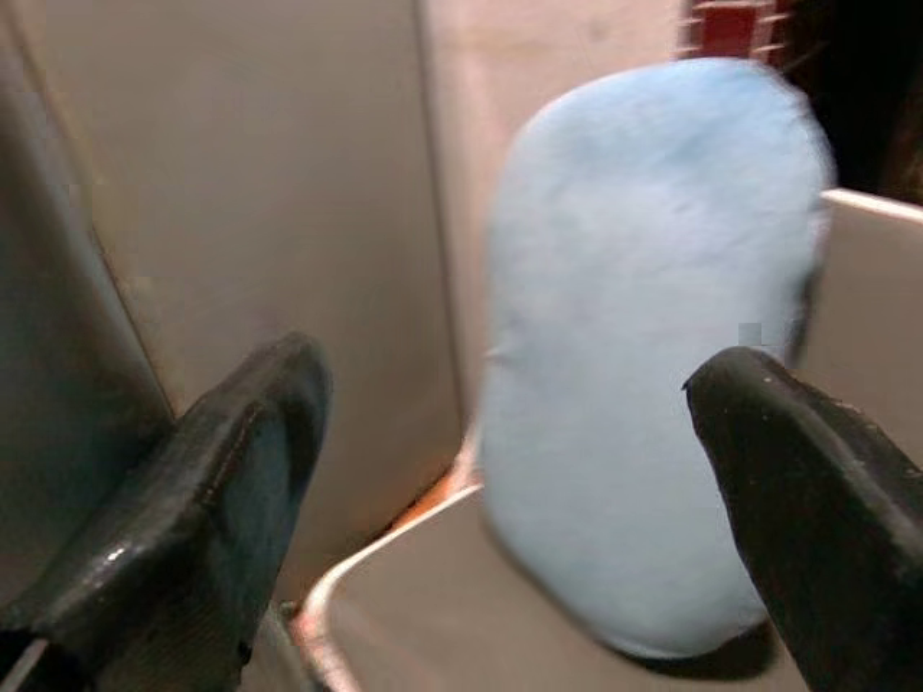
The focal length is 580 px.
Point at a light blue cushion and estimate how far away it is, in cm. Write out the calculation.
Location: (658, 219)
Endpoints: (595, 634), (680, 62)
Size in pixels = √((680 − 595)² + (634 − 62)²) = 578 px
Real size ≈ 42.2 cm
Distance = focal length × real size ÷ size in pixels = 580 × 42.2 ÷ 578 = 42.3 cm
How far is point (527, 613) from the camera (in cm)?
51.1
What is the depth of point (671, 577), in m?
0.385
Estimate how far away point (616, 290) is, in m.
0.410
